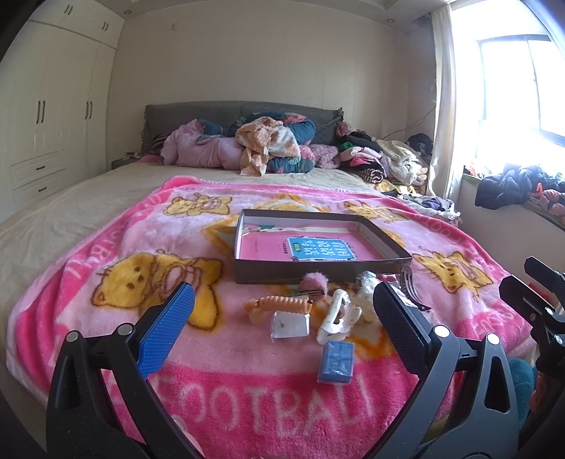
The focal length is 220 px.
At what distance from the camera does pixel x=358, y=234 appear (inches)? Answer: 20.0 inches.
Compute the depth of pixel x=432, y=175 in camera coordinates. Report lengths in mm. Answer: 1611 millimetres.
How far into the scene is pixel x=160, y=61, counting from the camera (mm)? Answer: 1755 millimetres.
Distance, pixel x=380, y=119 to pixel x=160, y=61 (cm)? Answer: 282.6 centimetres.
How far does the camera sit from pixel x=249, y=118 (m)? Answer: 1.632 metres.
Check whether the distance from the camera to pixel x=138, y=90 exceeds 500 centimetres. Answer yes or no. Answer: No.
